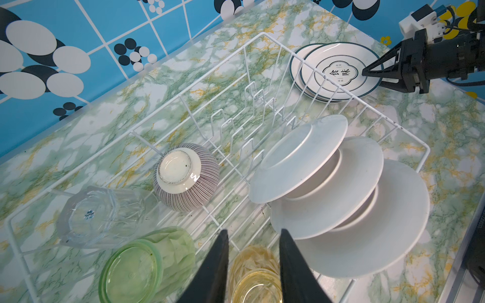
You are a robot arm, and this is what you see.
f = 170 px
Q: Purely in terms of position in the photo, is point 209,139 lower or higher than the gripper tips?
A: Higher.
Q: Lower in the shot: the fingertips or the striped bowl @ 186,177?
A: The fingertips.
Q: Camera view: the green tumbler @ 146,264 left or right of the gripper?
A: Left.
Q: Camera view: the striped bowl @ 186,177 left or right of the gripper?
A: Left.
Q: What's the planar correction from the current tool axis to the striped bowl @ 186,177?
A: Left by 9.6 centimeters, down by 7.0 centimeters.
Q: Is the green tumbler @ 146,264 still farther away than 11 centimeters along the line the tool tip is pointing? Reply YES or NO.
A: NO.
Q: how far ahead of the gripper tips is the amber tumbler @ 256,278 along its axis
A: Approximately 4.0 centimeters.
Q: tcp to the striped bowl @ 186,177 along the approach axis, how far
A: Approximately 14.2 centimeters.
